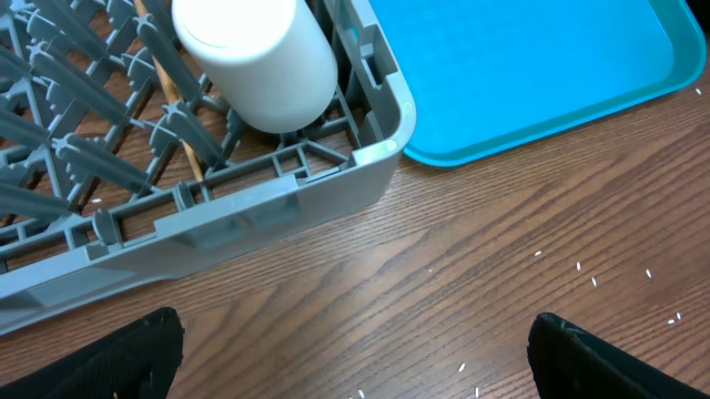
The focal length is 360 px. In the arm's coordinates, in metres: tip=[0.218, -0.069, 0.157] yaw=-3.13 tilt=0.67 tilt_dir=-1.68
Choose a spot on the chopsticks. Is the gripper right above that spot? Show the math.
Chopsticks: pixel (168, 85)
Where the gripper would land: (331, 295)
Offset right in the image: about -0.115 m
Offset up in the image: about 0.137 m
Image right, in the arm's axes = (cos(yaw), sin(yaw)) = (cos(-3.13), sin(-3.13)) = (-1.000, -0.012)
Image up, in the arm's axes = (-sin(yaw), cos(yaw)) = (0.012, -1.000)
Move = offset right * image right + offset up * image up = -0.115 * (-1.000, -0.012) + 0.137 * (0.012, -1.000) = (0.117, -0.136) m
New position = tip + move = (0.218, -0.069) + (0.117, -0.136) = (0.335, -0.205) m
Length of the move = sqrt(0.117^2 + (-0.136)^2) = 0.179 m
Lined up (within 0.02 m)? 0.179 >= 0.02, so no
